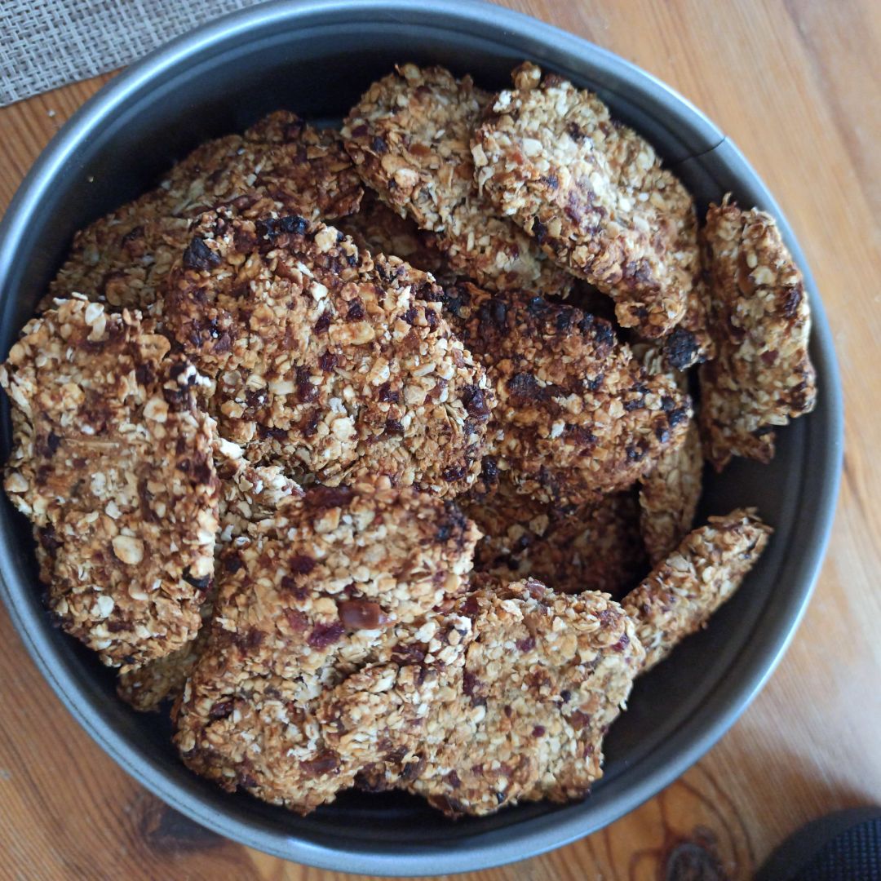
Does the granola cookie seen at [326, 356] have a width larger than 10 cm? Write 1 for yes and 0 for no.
0
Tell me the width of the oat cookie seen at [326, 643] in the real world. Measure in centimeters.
6.3 cm
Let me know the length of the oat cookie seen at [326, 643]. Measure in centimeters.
8.9 cm
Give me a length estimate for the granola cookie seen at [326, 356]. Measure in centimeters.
9.5 cm
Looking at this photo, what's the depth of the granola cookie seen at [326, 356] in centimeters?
34.0 cm
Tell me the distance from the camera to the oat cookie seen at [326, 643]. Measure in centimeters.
32.6 cm
